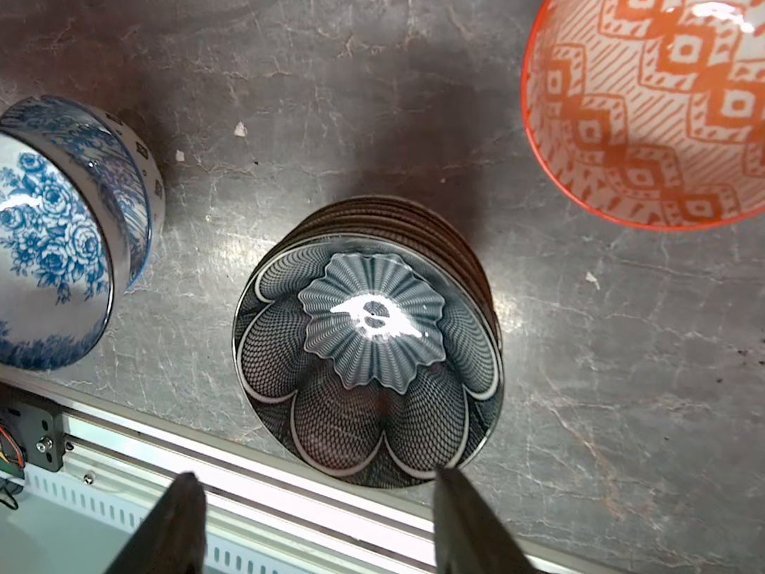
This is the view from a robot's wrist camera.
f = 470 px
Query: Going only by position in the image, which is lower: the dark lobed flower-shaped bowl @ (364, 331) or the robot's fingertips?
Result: The robot's fingertips.
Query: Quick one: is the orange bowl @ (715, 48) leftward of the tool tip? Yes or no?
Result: No.
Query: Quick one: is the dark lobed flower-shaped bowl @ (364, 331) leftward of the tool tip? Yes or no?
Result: No.
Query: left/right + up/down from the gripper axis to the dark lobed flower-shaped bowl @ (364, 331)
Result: Right by 1.0in, down by 2.5in.
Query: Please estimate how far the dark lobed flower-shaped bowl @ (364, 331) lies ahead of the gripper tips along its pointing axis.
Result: Approximately 5.3in.
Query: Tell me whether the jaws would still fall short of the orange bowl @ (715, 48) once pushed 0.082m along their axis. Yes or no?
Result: Yes.
